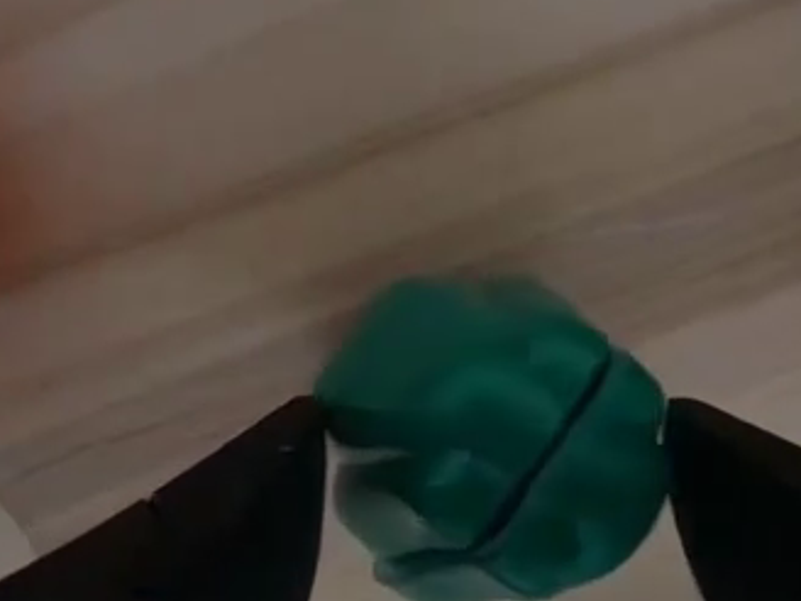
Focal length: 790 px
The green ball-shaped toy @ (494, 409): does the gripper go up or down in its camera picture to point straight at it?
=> Up
